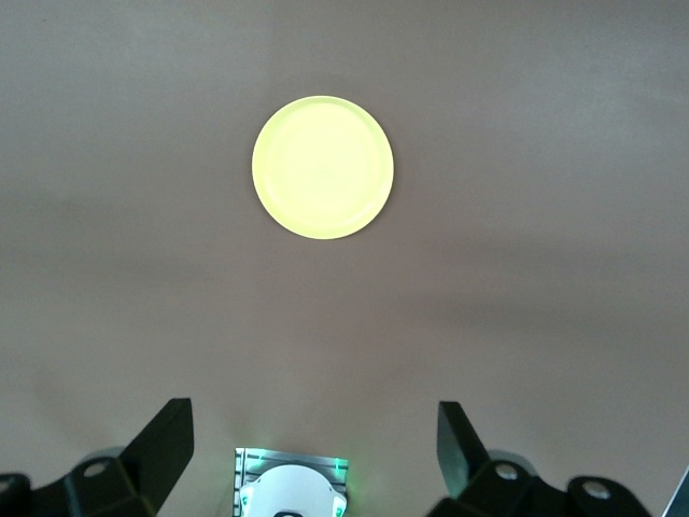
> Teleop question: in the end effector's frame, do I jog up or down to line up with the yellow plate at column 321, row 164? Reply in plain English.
Move up.
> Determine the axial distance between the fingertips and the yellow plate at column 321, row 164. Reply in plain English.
41.6 cm from the fingertips.
